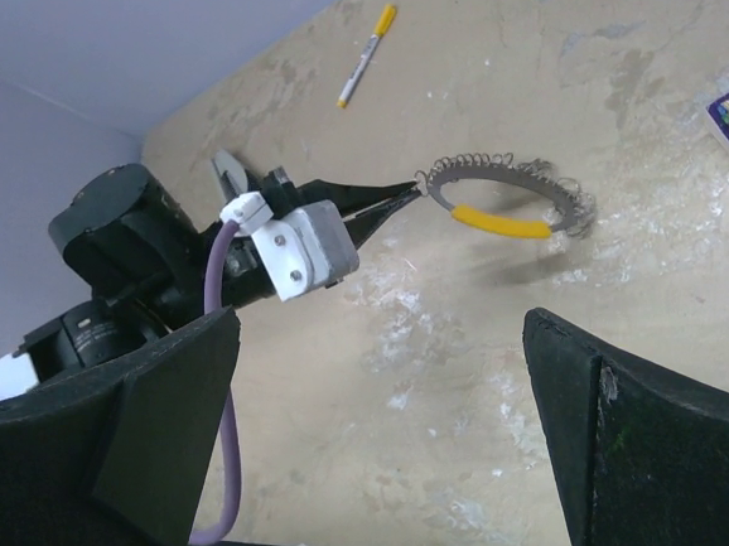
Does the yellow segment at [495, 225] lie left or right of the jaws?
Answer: Right.
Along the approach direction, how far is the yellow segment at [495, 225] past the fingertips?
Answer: About 8 inches.
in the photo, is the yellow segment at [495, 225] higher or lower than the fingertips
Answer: Higher.
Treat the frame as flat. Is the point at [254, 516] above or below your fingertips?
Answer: Below.
